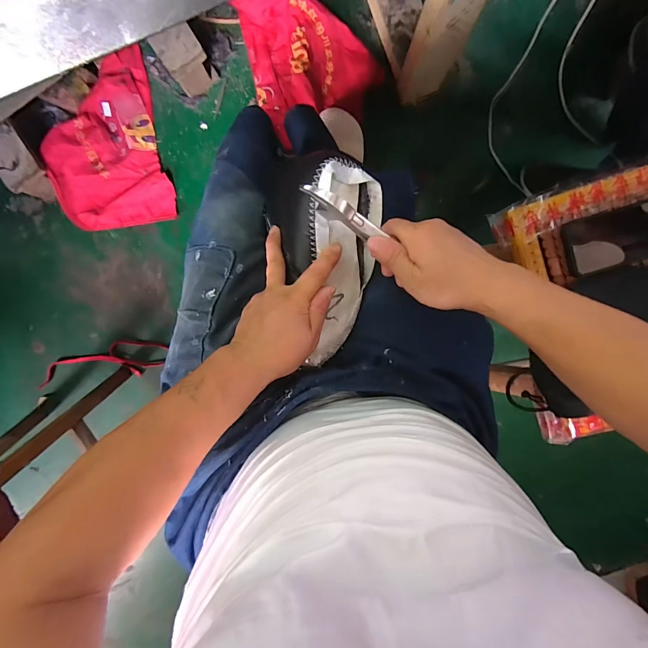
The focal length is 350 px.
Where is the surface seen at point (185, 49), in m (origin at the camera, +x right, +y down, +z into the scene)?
(-0.302, -0.597, 0.755)

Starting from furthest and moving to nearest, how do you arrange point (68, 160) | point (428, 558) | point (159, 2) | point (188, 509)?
point (68, 160)
point (188, 509)
point (159, 2)
point (428, 558)

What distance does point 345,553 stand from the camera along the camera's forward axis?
0.217m

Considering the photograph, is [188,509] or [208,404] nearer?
[208,404]

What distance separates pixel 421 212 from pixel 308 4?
0.537 meters

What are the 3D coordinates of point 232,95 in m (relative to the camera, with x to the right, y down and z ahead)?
(-0.228, -0.568, 0.862)

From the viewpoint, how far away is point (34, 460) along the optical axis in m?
0.629

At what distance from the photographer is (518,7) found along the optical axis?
84.1 centimetres

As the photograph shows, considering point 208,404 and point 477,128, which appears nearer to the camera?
point 208,404

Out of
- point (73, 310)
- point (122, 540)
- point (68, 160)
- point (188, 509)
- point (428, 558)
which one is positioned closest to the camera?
point (428, 558)

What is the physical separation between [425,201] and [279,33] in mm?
540

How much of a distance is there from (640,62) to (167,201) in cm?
112.7

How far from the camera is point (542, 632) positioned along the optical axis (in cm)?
17.5

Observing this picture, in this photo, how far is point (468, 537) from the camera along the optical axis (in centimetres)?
22.6

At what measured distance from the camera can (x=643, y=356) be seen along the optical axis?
270mm

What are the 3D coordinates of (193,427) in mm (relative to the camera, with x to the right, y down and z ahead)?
(-111, 88, 294)

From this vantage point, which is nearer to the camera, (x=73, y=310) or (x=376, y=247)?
(x=376, y=247)

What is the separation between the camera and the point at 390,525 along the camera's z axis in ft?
0.761

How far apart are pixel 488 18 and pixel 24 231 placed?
1291 mm

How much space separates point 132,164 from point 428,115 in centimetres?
75.5

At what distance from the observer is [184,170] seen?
2.895ft

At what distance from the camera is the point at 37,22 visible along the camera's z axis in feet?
0.834

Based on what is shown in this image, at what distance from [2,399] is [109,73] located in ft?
2.868
